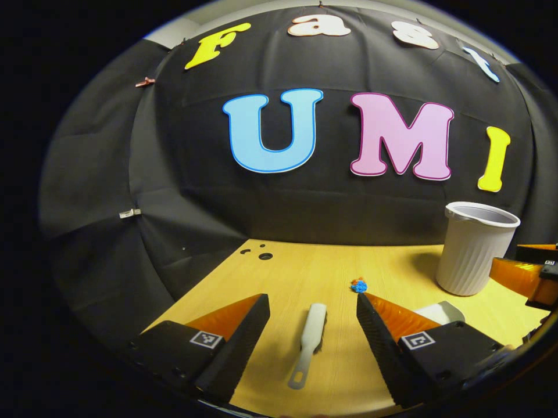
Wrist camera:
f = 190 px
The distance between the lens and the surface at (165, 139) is 0.613 m.
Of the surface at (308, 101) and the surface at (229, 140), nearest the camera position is the surface at (308, 101).
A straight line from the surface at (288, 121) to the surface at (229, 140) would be 0.205 m long.
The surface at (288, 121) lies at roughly 0.493 m from the camera.
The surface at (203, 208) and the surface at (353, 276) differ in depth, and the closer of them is the surface at (353, 276).
